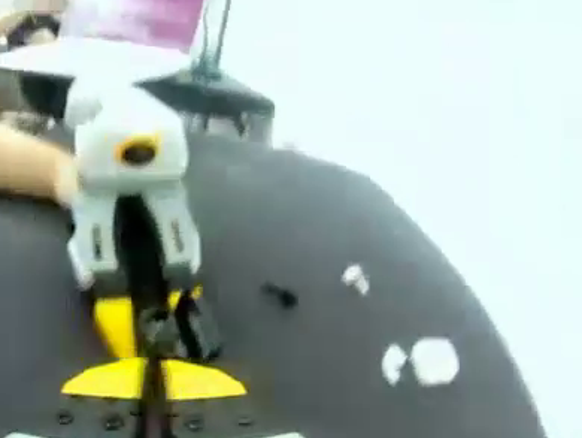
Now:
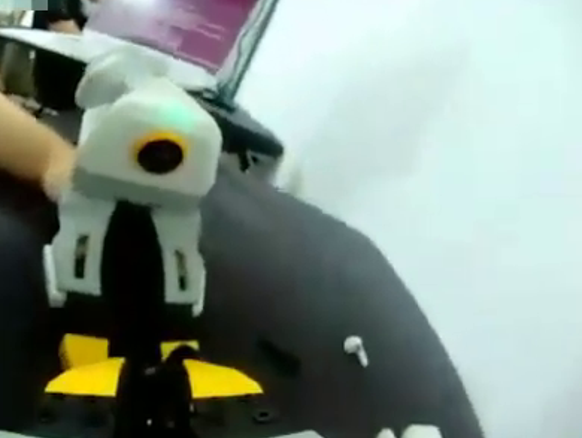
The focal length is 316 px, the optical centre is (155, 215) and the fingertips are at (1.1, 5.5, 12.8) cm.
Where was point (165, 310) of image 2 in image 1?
[169, 270]
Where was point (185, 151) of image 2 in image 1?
[157, 146]
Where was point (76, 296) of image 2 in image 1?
[99, 275]
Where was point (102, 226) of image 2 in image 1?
[109, 216]
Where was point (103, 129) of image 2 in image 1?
[91, 143]
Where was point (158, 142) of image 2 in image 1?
[135, 144]
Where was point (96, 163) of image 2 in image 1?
[92, 171]
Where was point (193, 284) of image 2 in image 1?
[188, 246]
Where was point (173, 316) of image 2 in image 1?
[176, 274]
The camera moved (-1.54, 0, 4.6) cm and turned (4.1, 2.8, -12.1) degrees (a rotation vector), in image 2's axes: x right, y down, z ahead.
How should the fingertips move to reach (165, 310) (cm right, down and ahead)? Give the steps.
Same point in image 1: (169, 270)
Lens distortion: small
With the camera's turn undone = (169, 270) rotated by (-4.1, -2.8, 12.1) degrees = (139, 294)
Disparity in x = 139 - 165 = -26 px
Pixels from centre = 139 - 155 = -16 px
Depth = (focal length * move right - pixels from centre * move ahead) / disparity = (316 * (-1.54) - (-16) * 4.6) / (-26) = (-486.64 - (-73.6)) / (-26) = -413.04 / (-26) = 15.9 cm
Right of the camera = (x - centre x) * depth / focal length = (165 - 155) * 15.9 / 316 = 0.5 cm
Down from the camera = (y - centre y) * depth / focal length = (310 - 215) * 15.9 / 316 = 4.8 cm
Offset = (right, down, depth) - fingertips = (0.5, 4.8, 15.9) - (1.1, 5.5, 12.8) = (-0.6, -0.7, 3.1) cm
If I closed now, would that point be between the fingertips? no
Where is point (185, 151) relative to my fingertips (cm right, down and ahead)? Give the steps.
Same point in image 1: (157, 146)
Lens distortion: small
With the camera's turn undone = (157, 146) rotated by (-4.1, -2.8, 12.1) degrees = (154, 170)
Disparity in x = 154 - 185 = -31 px
Pixels from centre = 154 - 155 = -1 px
Depth = (focal length * move right - pixels from centre * move ahead) / disparity = (316 * (-1.54) - (-1) * 4.6) / (-31) = (-486.64 - (-4.6)) / (-31) = -482.04 / (-31) = 15.5 cm
Right of the camera = (x - centre x) * depth / focal length = (185 - 155) * 15.5 / 316 = 1.5 cm
Down from the camera = (y - centre y) * depth / focal length = (151 - 215) * 15.5 / 316 = -3.1 cm
Offset = (right, down, depth) - fingertips = (1.5, -3.1, 15.5) - (1.1, 5.5, 12.8) = (0.4, -8.6, 2.7) cm
If I closed now, would that point be between the fingertips? no
